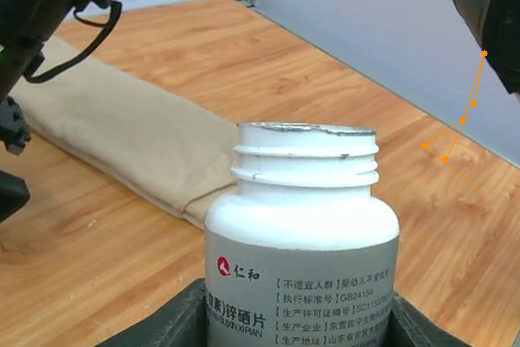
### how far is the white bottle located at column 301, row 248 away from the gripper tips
Right now, the white bottle located at column 301, row 248 is 5 centimeters from the gripper tips.

